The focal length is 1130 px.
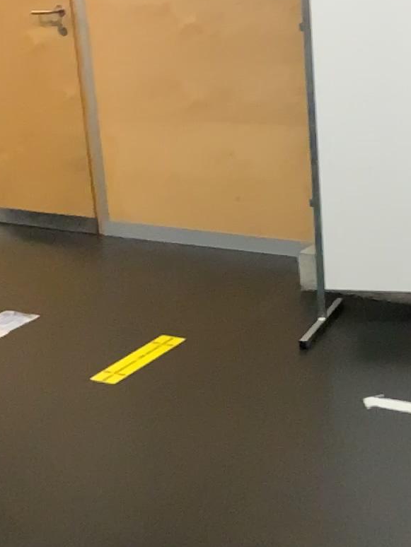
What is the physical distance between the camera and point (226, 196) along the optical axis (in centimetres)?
486

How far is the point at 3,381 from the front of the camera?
12.2 ft

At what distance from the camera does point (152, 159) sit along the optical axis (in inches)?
197

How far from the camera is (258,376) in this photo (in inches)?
141

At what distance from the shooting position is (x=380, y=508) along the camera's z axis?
2.77 metres

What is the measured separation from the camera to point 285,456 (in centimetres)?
308
